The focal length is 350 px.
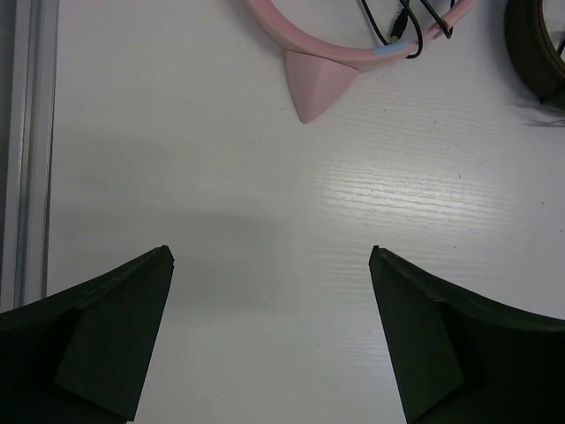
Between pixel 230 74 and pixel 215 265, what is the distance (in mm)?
139

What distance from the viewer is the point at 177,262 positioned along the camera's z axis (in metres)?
0.255

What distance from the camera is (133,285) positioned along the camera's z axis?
11.3 cm

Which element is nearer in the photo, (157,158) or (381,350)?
(157,158)

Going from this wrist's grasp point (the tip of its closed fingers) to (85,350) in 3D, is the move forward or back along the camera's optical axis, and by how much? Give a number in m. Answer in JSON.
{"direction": "back", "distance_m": 0.063}

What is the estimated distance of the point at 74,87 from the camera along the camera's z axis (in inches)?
9.47

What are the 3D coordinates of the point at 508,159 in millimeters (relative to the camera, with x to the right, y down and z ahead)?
(175, -42, 268)

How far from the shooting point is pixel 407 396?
107 mm

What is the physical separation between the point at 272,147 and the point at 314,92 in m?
0.048

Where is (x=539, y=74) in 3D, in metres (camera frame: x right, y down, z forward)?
(0.181, -0.098, 0.244)

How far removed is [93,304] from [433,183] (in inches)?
9.61

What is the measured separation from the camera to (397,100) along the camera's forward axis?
258 millimetres

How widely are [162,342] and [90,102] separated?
18.1 cm

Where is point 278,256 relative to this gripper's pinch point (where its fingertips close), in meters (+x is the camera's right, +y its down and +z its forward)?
(0.001, 0.015, 0.111)

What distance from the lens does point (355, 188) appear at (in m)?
0.260

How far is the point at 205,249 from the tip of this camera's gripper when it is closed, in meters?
0.119

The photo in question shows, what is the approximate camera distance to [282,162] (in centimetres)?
25.5

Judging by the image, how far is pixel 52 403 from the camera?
0.075 metres

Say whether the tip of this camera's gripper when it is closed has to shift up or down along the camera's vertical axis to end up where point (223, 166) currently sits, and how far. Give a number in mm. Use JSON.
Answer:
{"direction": "up", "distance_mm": 52}

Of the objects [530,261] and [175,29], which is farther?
[530,261]

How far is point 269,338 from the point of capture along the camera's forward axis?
0.264m

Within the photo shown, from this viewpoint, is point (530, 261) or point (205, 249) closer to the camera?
point (205, 249)

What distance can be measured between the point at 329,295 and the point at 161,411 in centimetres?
15.7

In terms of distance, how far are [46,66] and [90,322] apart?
0.232 metres

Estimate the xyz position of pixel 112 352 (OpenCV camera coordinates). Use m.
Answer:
(-0.050, 0.041, 0.099)
